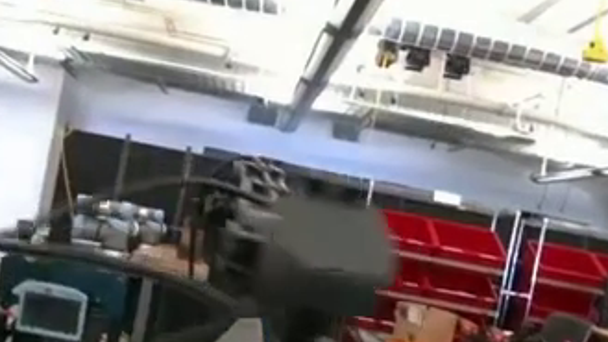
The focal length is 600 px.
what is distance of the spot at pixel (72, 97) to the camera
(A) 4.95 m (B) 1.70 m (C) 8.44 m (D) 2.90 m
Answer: (A)
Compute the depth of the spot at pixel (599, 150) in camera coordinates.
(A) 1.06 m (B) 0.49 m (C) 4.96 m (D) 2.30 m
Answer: (C)
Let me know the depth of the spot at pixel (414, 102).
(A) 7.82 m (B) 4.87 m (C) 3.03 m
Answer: (B)
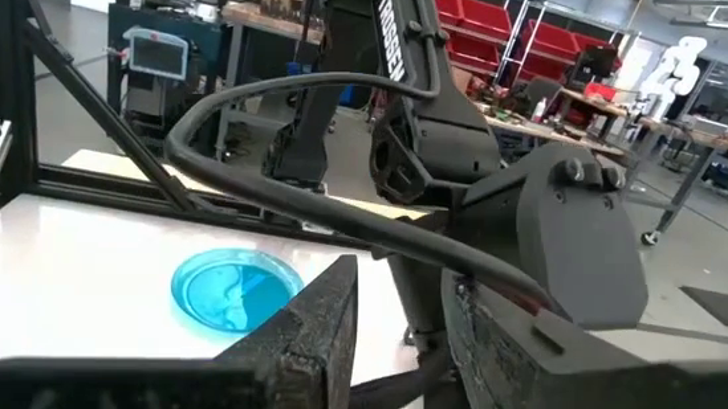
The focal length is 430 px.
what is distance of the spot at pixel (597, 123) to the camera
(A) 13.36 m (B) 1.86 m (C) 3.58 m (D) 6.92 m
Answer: (C)
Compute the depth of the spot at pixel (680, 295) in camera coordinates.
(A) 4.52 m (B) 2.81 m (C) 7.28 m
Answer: (B)
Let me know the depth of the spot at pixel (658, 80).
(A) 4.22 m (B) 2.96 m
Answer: (B)
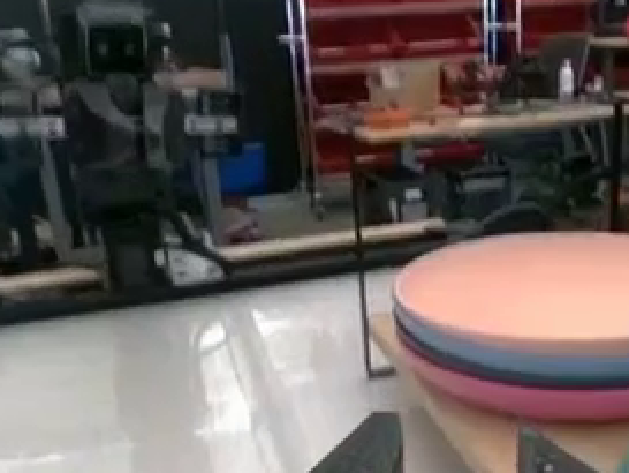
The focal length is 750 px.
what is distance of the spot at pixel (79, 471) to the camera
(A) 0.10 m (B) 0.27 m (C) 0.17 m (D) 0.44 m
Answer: (D)
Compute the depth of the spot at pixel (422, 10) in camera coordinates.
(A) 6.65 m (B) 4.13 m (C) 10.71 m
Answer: (B)
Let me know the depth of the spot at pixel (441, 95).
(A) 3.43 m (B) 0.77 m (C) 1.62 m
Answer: (A)
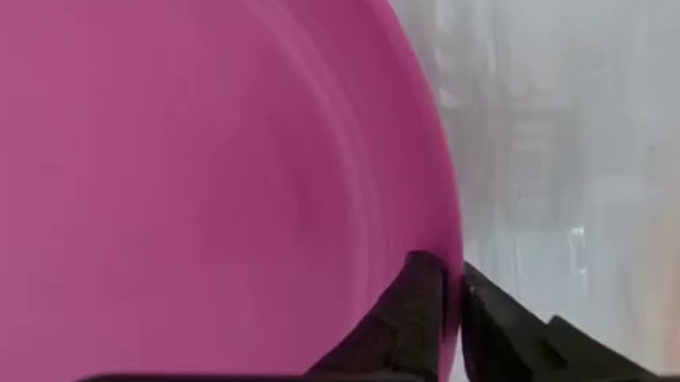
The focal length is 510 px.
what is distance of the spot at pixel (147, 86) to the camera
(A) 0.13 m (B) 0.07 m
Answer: (A)
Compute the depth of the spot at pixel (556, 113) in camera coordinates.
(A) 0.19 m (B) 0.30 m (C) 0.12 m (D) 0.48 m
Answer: (C)
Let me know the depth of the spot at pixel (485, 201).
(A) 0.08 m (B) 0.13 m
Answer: (B)
